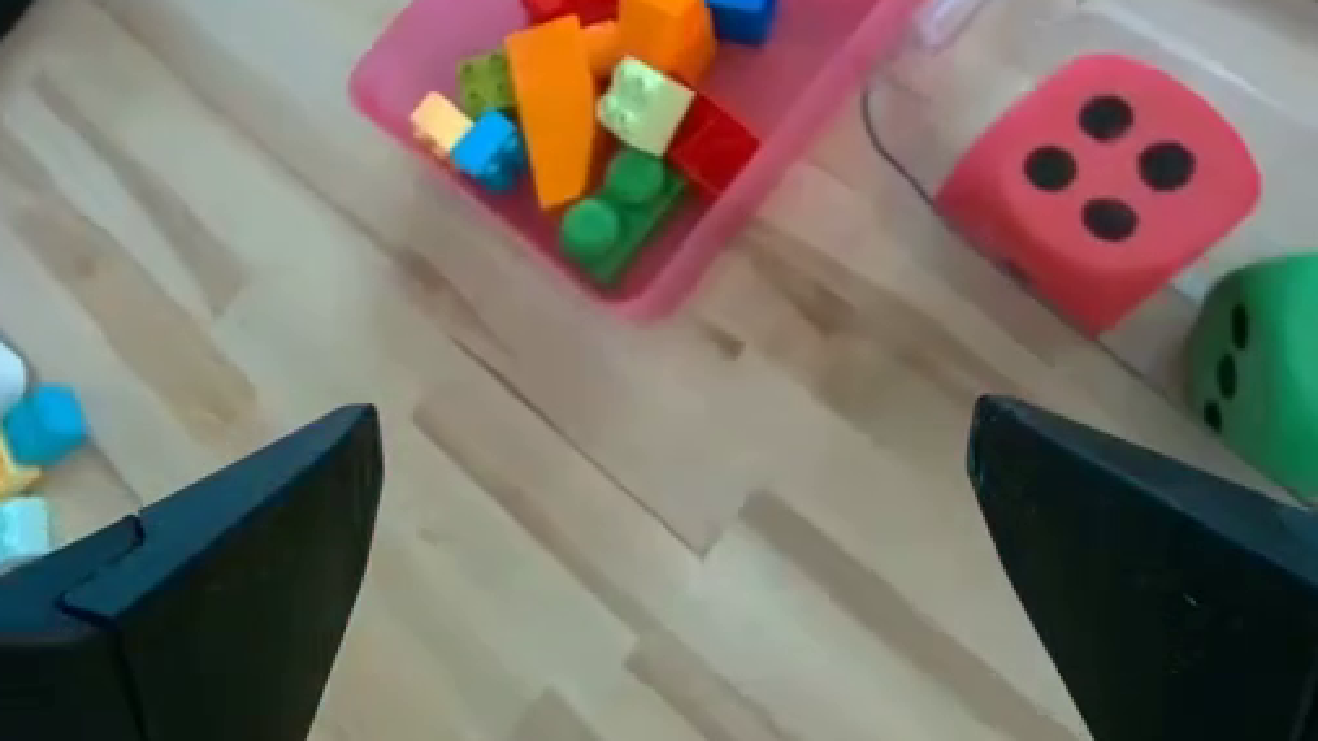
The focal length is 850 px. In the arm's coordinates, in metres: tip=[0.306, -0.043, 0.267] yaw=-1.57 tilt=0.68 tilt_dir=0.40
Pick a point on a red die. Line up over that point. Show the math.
Red die: pixel (1103, 183)
Where the gripper would land: (837, 505)
Gap right in the image ~ 0.102 m
Gap up in the image ~ 0.105 m
Image right, in the arm's axes = (cos(yaw), sin(yaw)) = (cos(-1.57), sin(-1.57)) = (0.001, -1.000)
Image up, in the arm's axes = (-sin(yaw), cos(yaw)) = (1.000, 0.001)
Move = gap right * image right + gap up * image up = 0.102 * (0.001, -1.000) + 0.105 * (1.000, 0.001) = (0.105, -0.102) m
Target = tip + move = (0.306, -0.043) + (0.105, -0.102) = (0.411, -0.145) m
Length of the move = sqrt(0.105**2 + (-0.102)**2) = 0.146 m
Already lined up (within 0.02 m)? 0.146 >= 0.02, so no
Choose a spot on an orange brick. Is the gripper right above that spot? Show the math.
Orange brick: pixel (555, 87)
Where the gripper would land: (837, 505)
Gap right in the image ~ -0.117 m
Gap up in the image ~ 0.195 m
Image right, in the arm's axes = (cos(yaw), sin(yaw)) = (cos(-1.57), sin(-1.57)) = (0.001, -1.000)
Image up, in the arm's axes = (-sin(yaw), cos(yaw)) = (1.000, 0.001)
Move = gap right * image right + gap up * image up = -0.117 * (0.001, -1.000) + 0.195 * (1.000, 0.001) = (0.195, 0.117) m
Target = tip + move = (0.306, -0.043) + (0.195, 0.117) = (0.501, 0.074) m
Length of the move = sqrt(0.195**2 + 0.117**2) = 0.227 m
Lined up (within 0.02 m)? 0.227 >= 0.02, so no
